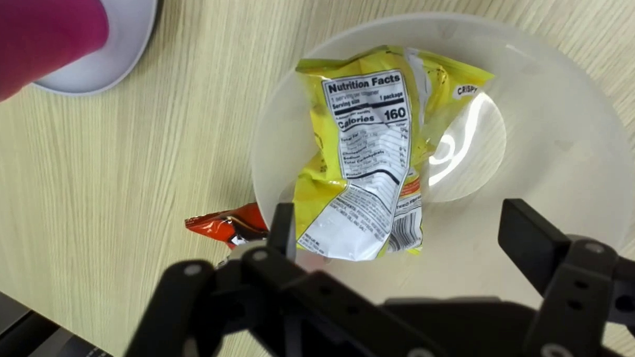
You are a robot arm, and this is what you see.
Find the real distance, not the image one, between the yellow snack bag seen at (370, 145) and the bench seen at (197, 126).
The real-world distance between the yellow snack bag seen at (370, 145) and the bench seen at (197, 126) is approximately 19.3 cm.
What's the 3D distance the point at (489, 241) to the point at (456, 260)?
Measured point to point, the point at (489, 241) and the point at (456, 260) are 3.2 cm apart.
Tell me the distance from the viewpoint to the yellow snack bag seen at (370, 145).
The depth of the yellow snack bag seen at (370, 145) is 22.3 cm.
How far is the bench seen at (197, 126) from where the picture was taken?
The depth of the bench seen at (197, 126) is 35.2 cm.
Need to know the nearer one: the point at (263, 270) or the point at (80, 313).
In the depth comparison of the point at (263, 270) and the point at (80, 313), the closer one is the point at (263, 270).
What is the distance between the camera and the point at (566, 322)?
From the lens, the point at (566, 322) is about 7.9 cm away.
The point at (388, 266) — depth?
By my estimate, the point at (388, 266) is 34.7 cm from the camera.
